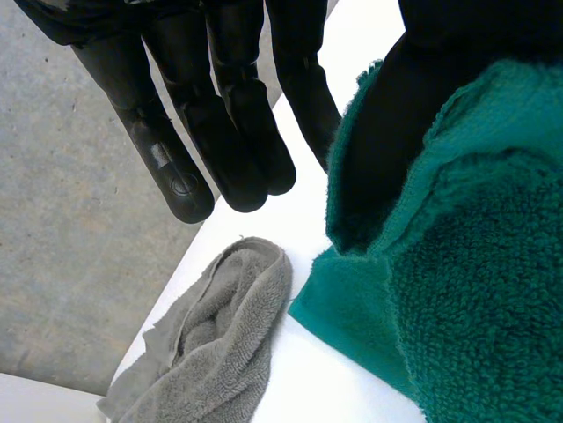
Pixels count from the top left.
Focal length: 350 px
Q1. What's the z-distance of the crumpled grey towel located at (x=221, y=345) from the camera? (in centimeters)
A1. 30.2 cm

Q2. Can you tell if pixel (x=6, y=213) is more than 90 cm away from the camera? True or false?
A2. False

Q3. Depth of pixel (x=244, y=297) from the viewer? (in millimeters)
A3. 303 mm

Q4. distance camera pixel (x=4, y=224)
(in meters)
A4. 0.491 m

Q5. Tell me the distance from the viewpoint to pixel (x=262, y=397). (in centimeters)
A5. 27.1 cm

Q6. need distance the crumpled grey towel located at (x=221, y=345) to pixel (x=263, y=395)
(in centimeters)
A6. 5.7 cm

